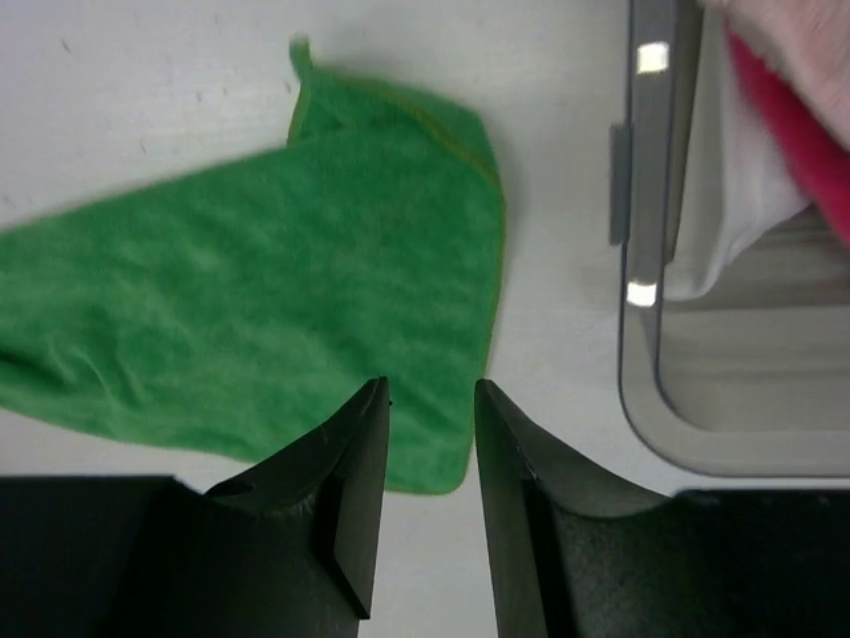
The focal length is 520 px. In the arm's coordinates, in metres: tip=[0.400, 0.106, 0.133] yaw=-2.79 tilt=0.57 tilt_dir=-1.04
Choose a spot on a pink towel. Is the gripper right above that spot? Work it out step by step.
Pink towel: pixel (801, 36)
Where the gripper would land: (460, 289)
Gap right in the picture ~ 0.098 m
Gap up in the picture ~ 0.095 m
Picture right, in the arm's axes = (cos(yaw), sin(yaw)) = (cos(-2.79), sin(-2.79)) = (-0.939, -0.344)
Picture up, in the arm's axes = (-sin(yaw), cos(yaw)) = (0.344, -0.939)
Move = gap right * picture right + gap up * picture up = 0.098 * (-0.939, -0.344) + 0.095 * (0.344, -0.939) = (-0.059, -0.123) m
Target = tip + move = (0.400, 0.106) + (-0.059, -0.123) = (0.341, -0.017) m
Distance to move = sqrt((-0.059)**2 + (-0.123)**2) = 0.136 m
Lined up (within 0.02 m)? 0.136 >= 0.02, so no
